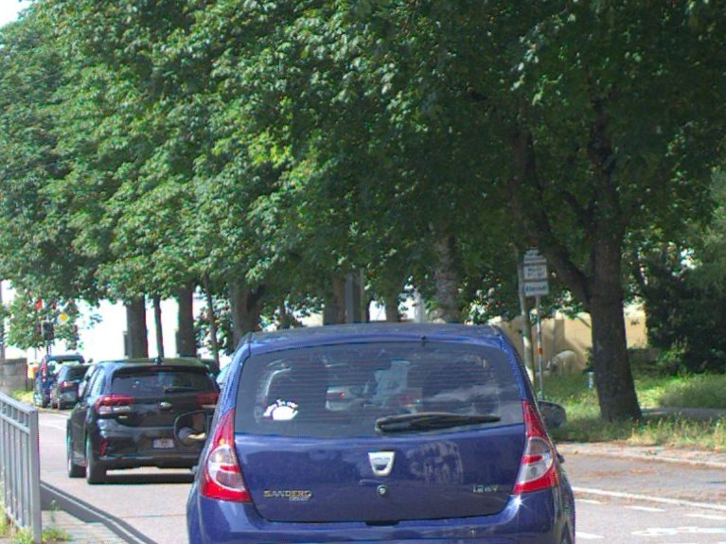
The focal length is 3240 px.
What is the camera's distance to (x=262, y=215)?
68.3 meters

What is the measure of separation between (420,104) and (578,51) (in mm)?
5886

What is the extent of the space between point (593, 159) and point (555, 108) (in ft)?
3.55

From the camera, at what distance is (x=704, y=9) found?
138 feet

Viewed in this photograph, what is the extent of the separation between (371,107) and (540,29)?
3.74 metres

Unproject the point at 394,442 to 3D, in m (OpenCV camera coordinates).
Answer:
(0.13, 0.72, 13.72)

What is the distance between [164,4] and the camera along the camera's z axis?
4485 centimetres

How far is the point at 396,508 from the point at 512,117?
34.4 metres

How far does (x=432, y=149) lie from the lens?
158ft

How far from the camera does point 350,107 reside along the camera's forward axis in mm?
43612

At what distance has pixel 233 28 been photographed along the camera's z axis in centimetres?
4281

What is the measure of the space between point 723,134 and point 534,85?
470cm

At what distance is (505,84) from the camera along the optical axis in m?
47.2

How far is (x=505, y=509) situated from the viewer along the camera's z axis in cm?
1357

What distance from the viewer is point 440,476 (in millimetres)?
13537

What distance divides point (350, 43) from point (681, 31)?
184 inches

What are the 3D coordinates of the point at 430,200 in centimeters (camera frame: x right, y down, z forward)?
(97, -103, 4697)

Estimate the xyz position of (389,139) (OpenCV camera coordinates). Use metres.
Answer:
(0.41, -2.03, 50.20)
